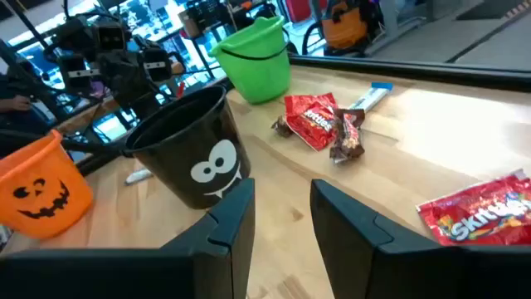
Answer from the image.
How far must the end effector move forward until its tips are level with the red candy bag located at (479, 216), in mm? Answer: 64 millimetres
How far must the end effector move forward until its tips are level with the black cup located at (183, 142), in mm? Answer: 179 millimetres
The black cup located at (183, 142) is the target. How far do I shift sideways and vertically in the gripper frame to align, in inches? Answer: 3.8 inches to the left / 1.6 inches down
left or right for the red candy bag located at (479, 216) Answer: Right
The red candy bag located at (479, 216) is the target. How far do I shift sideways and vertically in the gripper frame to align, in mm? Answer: 142 millimetres to the right / 56 millimetres down
